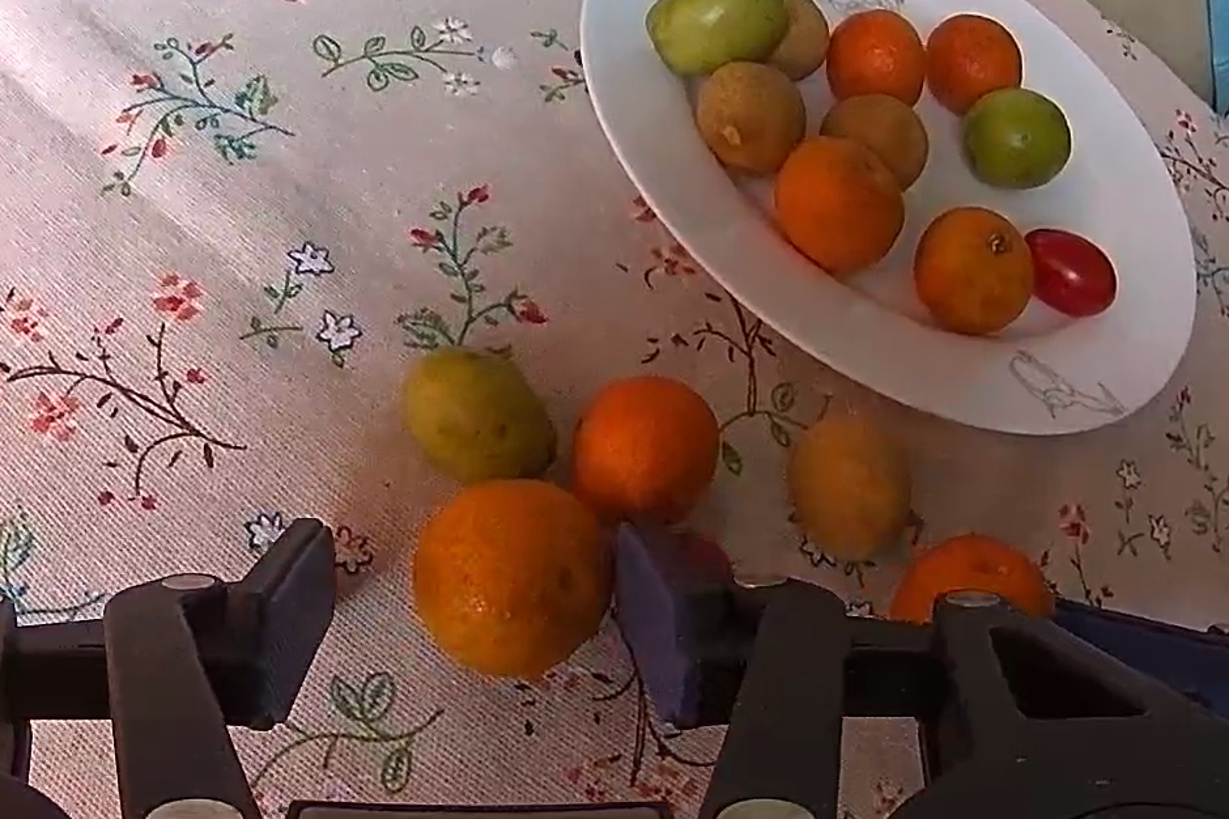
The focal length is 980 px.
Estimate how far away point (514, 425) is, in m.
0.176
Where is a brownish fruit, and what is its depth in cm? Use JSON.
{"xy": [849, 480], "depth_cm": 18.0}
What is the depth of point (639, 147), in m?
0.227
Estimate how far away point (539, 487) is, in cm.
16.1
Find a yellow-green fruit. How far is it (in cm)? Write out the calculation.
Position in the image: (479, 415)
Endpoints: (403, 421), (547, 408)
Apparent size = sqrt((547 - 403)^2 + (421 - 408)^2) = 145 px
Physical size: about 2.6 cm
Depth = focal length * physical size / apparent size = 980 * 2.6 / 145 = 17.6 cm
